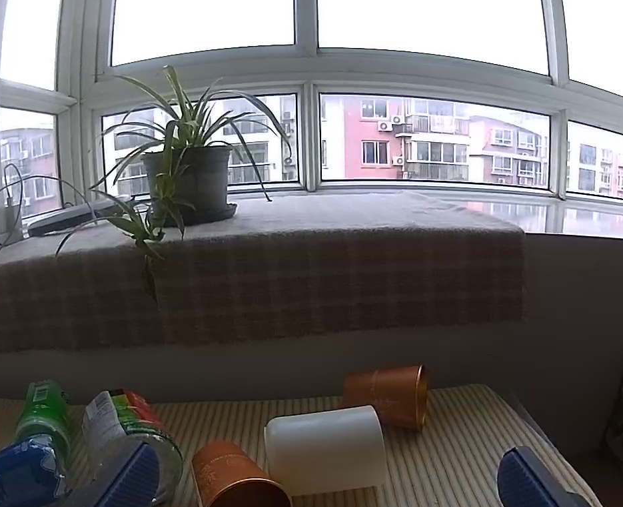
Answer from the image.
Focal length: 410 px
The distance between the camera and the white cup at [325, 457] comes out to thirty centimetres.
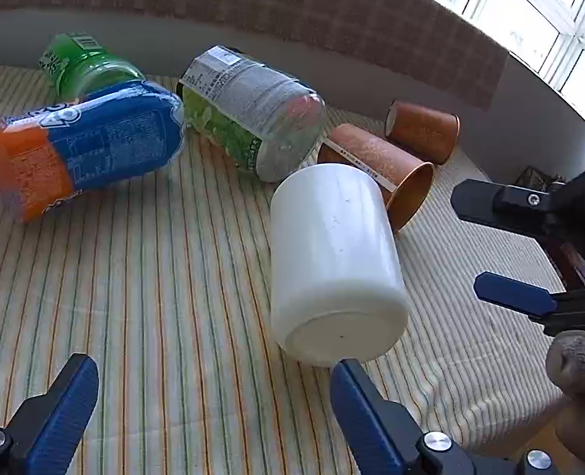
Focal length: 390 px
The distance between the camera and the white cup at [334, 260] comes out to eighteen centimetres.
